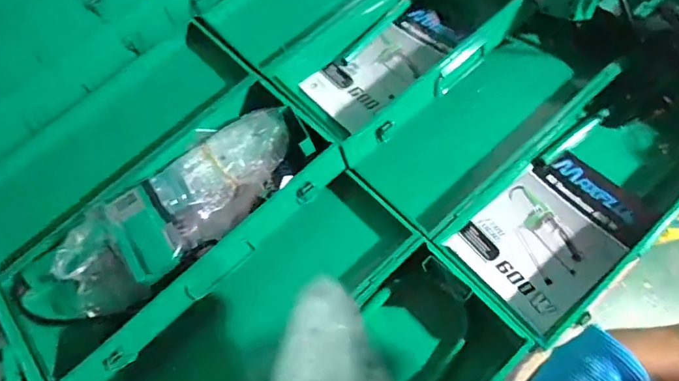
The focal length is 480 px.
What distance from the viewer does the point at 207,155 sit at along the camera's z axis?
0.565 m

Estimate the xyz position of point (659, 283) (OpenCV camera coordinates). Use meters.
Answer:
(0.789, 0.230, 1.176)

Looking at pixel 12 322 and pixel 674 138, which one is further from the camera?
pixel 674 138

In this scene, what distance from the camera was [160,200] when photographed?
53.1 centimetres

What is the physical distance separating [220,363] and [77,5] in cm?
44.6

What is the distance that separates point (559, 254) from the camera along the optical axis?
1.763 ft

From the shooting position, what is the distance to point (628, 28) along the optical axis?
0.553 metres

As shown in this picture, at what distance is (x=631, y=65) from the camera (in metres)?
0.565

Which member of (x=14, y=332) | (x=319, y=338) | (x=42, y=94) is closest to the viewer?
(x=319, y=338)

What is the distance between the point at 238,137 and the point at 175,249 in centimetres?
14.8

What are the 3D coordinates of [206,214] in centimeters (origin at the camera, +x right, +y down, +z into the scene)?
(-14.6, 2.6, 53.3)

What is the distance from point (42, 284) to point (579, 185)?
60.7 cm

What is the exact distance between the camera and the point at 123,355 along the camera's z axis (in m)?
0.482

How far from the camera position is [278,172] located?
22.04 inches

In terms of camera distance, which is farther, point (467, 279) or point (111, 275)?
point (111, 275)

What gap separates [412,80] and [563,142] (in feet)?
0.645

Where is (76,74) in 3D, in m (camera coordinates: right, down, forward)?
(-0.323, -0.143, 0.599)

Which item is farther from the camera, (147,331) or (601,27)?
(601,27)

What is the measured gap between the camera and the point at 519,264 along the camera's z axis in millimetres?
537

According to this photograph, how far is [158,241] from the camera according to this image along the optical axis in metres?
0.508

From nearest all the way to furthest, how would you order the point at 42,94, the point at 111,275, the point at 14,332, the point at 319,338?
the point at 319,338, the point at 14,332, the point at 111,275, the point at 42,94

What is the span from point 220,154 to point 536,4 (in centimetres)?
41.3

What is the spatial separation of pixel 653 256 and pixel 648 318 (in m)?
0.155
